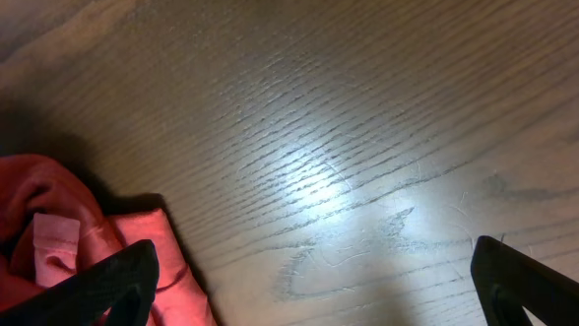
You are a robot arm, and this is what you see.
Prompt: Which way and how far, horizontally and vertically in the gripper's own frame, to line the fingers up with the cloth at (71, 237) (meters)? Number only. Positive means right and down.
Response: (-0.147, 0.059)

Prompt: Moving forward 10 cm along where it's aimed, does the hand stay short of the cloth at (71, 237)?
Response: No

